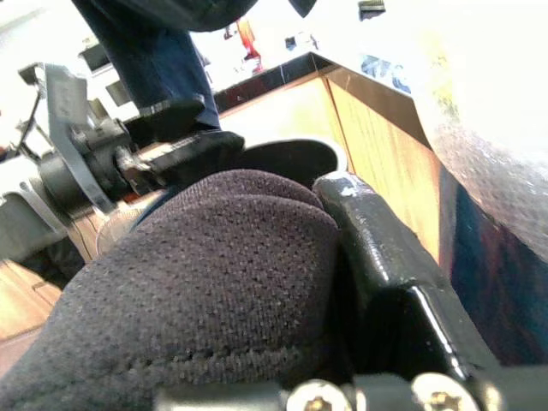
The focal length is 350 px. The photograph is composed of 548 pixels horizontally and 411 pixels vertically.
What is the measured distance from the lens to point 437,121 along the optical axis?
220 mm

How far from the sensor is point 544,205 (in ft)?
0.479

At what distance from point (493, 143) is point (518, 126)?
2.4 cm

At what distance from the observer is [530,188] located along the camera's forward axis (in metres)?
0.151

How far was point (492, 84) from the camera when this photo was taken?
0.481 feet

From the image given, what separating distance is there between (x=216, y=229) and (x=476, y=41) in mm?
148

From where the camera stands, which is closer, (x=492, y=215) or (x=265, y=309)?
(x=265, y=309)

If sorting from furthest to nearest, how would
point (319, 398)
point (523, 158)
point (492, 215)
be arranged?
point (492, 215) → point (523, 158) → point (319, 398)

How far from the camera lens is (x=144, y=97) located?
1.540 ft

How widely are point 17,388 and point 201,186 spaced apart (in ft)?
0.153

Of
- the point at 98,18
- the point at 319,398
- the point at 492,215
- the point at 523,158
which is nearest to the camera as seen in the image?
the point at 319,398

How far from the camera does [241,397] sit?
0.050 meters

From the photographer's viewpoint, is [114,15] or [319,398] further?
[114,15]

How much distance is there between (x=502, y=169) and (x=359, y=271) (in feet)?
0.476

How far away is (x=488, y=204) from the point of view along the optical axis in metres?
0.200

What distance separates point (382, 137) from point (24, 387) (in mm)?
837

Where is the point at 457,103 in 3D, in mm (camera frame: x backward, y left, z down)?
(-182, -97, -52)

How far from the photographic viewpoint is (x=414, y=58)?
0.215 m

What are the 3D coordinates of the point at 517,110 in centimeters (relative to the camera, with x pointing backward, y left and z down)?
(-13.8, -9.7, -3.6)

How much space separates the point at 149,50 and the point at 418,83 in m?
0.377

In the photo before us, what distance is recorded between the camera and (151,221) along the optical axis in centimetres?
6.5

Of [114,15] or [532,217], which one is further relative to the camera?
[114,15]

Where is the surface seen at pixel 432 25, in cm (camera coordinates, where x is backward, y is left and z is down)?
(-17.7, -8.1, -9.1)
